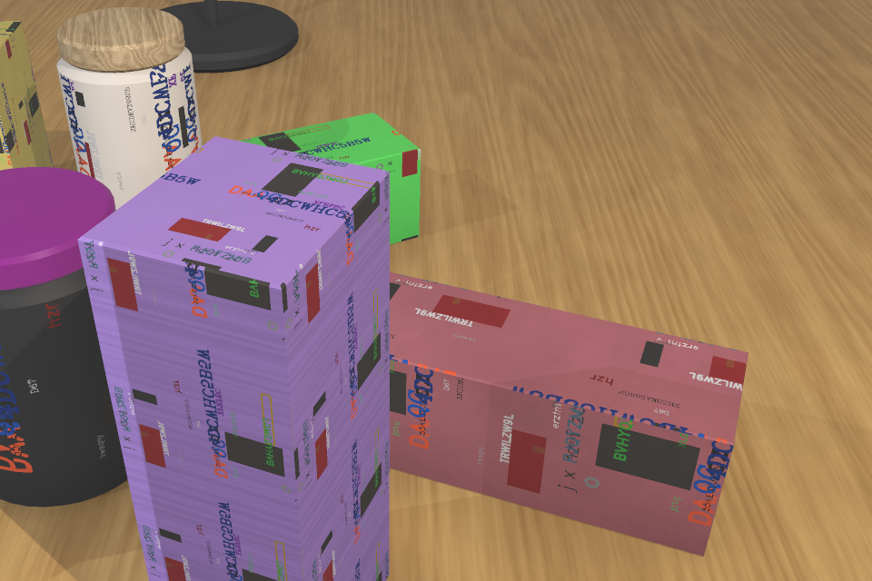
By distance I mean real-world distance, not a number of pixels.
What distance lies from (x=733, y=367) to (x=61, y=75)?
0.388 metres

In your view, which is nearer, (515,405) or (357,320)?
(357,320)

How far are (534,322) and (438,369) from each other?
0.059 meters

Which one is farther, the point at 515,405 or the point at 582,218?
the point at 582,218

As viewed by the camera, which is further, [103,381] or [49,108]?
[49,108]

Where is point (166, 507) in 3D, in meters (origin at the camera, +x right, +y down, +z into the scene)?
(-0.091, 0.073, 0.331)

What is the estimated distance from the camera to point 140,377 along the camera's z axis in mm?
299

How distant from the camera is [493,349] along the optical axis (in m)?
0.449

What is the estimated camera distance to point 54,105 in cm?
82.5

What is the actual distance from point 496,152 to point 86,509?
43.8cm

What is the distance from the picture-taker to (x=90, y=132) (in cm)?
54.8

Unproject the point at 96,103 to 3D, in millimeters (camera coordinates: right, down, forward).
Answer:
(-186, -103, 535)

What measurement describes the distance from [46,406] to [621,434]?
9.67 inches

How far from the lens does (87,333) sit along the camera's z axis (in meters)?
0.410

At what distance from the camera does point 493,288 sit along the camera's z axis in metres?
0.615

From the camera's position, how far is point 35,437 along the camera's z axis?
0.423 m

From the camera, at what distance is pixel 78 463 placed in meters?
0.438

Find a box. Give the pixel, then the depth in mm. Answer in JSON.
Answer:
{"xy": [251, 364], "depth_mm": 278}
